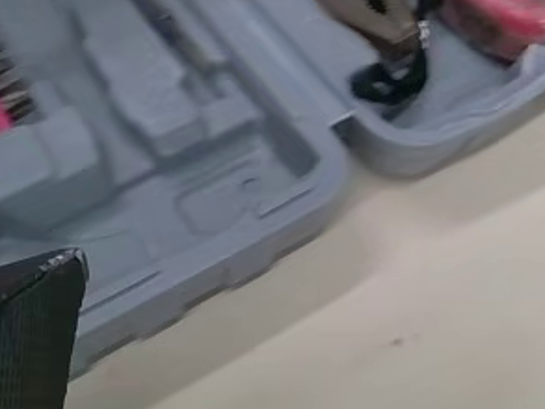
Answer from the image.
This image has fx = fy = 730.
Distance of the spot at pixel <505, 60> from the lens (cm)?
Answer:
21.9
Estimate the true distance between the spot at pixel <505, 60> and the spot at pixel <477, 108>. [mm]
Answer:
34
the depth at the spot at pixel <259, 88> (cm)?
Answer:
20.0
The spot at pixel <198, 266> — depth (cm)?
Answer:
17.0
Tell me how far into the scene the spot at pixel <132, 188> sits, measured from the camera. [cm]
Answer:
18.8
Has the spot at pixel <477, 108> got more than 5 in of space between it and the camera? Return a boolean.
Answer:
true
